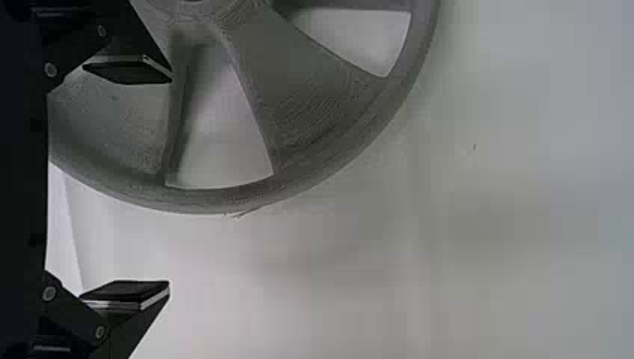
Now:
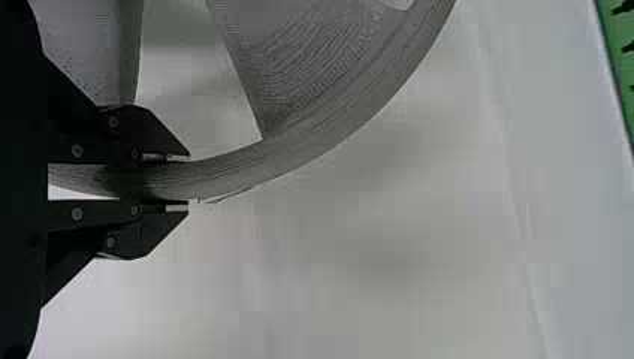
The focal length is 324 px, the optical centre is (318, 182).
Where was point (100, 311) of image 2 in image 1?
[252, 335]
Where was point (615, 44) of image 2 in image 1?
out of view
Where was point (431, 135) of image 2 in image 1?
out of view
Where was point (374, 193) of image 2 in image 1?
[582, 223]
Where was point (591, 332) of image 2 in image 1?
out of view
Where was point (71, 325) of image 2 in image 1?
[225, 344]
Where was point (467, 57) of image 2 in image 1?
out of view
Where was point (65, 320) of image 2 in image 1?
[220, 338]
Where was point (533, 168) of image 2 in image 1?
out of view
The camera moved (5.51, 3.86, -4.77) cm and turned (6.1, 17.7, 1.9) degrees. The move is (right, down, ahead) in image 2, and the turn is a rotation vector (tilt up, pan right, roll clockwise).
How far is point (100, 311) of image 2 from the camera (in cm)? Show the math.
Same point in image 1: (252, 335)
Lens distortion: small
Without the rotation = (252, 335) rotated by (-6.1, -17.7, -1.9) degrees = (135, 407)
Disparity in y = 407 - 311 = 96 px
Pixels from centre = 407 - 182 = 225 px
Depth = (focal length * move down - pixels from centre * move ahead) / disparity = (324 * 3.86 - 225 * (-4.77)) / 96 = (1250.64 - (-1073.25)) / 96 = 2323.89 / 96 = 24.2 cm
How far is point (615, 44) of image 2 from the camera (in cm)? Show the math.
Same point in image 1: out of view, so can't triangulate
Depth by eye ≈ 41.1 cm
